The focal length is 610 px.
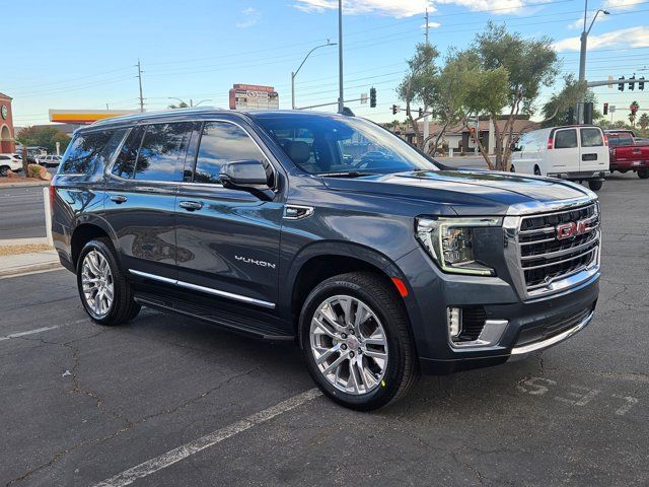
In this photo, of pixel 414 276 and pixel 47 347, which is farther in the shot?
pixel 47 347

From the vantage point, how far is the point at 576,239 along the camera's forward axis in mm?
3844

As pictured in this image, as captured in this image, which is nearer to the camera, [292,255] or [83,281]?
[292,255]

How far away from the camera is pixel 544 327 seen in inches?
140

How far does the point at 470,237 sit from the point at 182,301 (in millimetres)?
2615

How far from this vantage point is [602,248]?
948cm

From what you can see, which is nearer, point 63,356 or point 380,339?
point 380,339

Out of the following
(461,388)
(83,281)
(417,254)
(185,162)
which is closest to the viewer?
(417,254)

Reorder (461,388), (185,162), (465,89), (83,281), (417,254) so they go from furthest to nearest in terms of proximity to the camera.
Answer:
(465,89)
(83,281)
(185,162)
(461,388)
(417,254)

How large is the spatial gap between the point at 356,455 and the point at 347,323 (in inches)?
33.0

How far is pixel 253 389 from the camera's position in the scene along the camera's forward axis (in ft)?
13.9

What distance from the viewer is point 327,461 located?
10.5 ft

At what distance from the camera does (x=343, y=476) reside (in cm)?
306

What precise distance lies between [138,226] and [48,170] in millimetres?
57274

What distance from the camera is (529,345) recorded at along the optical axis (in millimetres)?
3520

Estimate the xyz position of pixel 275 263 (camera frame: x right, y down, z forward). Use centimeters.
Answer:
(-33, 13, 412)

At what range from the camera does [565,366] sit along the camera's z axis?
4.50 metres

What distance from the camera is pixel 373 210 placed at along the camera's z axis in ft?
11.9

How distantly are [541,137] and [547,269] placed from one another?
57.0 ft

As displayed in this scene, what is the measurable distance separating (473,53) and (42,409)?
118 ft

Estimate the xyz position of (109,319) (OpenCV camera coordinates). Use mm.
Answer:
(-2065, 724, 5828)

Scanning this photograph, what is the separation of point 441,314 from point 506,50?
35.4 meters

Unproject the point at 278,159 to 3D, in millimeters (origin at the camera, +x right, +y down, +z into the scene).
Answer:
(-322, -585, 4250)
